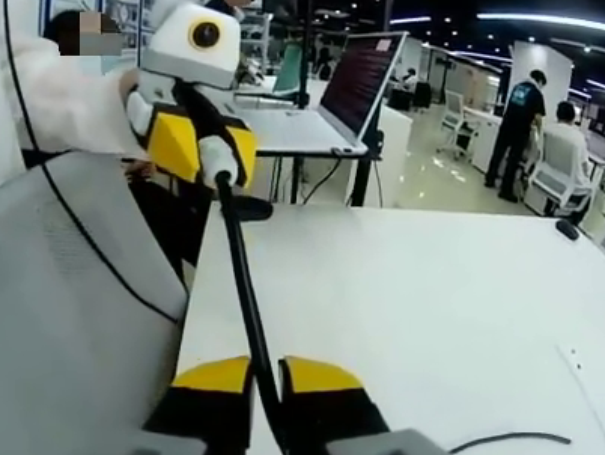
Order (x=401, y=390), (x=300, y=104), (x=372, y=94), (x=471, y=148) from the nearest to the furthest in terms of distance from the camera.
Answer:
(x=401, y=390), (x=372, y=94), (x=300, y=104), (x=471, y=148)

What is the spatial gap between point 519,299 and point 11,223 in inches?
28.45

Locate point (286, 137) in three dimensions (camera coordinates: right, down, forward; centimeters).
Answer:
(-3.0, -18.0, 62.1)

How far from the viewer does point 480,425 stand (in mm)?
274

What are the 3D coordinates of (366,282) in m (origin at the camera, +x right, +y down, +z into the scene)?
(0.101, 0.086, 0.490)

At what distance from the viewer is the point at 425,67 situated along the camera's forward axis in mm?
5271

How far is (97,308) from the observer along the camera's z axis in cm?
25.7

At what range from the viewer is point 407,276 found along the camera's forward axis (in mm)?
513

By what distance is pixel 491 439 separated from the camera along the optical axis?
255mm

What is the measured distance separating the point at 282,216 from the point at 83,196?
1.357 ft

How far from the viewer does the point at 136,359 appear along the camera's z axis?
0.289m

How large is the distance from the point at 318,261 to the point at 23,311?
426mm

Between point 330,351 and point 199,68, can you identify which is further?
point 330,351

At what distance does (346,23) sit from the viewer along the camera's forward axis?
4366mm

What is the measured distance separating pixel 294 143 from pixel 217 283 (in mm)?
302

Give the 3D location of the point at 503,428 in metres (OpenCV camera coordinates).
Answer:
(0.247, 0.239, 0.266)

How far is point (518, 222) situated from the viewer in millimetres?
774

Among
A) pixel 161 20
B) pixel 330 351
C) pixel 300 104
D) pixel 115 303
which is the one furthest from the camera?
pixel 300 104

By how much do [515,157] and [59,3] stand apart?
14.627ft

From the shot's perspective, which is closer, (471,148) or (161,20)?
(161,20)

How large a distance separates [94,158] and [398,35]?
546 millimetres

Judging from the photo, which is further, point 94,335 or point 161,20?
point 94,335

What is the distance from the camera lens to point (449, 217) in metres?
0.732
